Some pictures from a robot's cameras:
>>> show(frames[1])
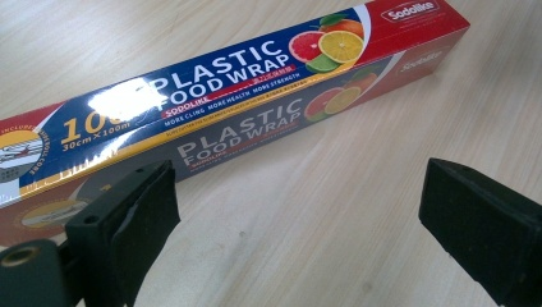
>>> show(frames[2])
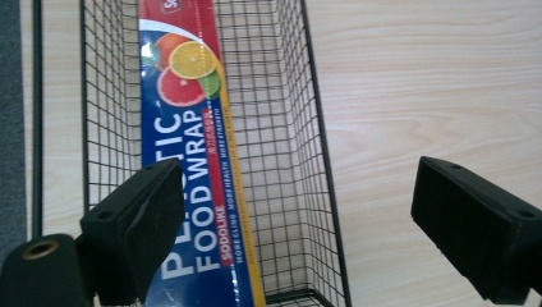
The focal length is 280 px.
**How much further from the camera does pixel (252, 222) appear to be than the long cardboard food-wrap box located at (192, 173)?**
about 10.3 centimetres

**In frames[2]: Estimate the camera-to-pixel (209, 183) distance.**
about 13.6 centimetres

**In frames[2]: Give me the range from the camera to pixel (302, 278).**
about 24.0 centimetres

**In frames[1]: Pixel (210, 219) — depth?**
about 18.0 centimetres

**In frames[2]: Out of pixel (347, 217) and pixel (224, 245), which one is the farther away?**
pixel (347, 217)

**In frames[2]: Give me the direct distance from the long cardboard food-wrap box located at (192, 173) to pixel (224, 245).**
about 3.8 centimetres

